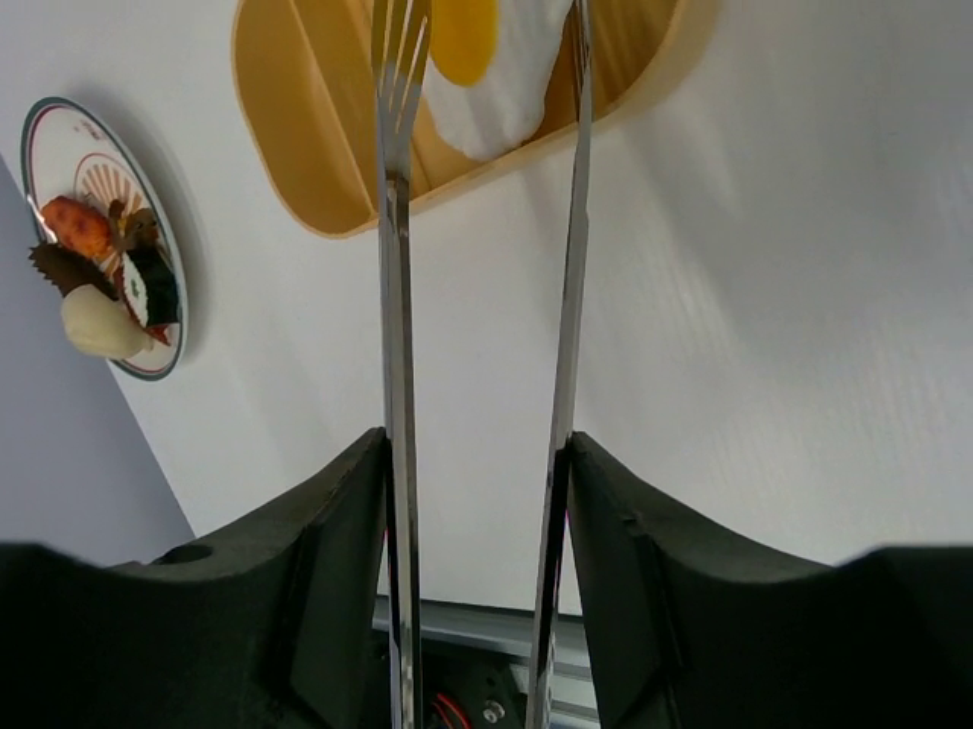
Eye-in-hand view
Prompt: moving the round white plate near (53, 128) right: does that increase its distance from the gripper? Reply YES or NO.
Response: NO.

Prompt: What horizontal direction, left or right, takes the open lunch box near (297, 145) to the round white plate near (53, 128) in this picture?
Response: Left.

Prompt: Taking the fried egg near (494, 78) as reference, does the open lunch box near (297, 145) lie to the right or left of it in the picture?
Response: Left.

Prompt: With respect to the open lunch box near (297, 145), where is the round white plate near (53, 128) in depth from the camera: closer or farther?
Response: Farther.

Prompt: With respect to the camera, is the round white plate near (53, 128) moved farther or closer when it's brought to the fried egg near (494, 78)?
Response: Closer.

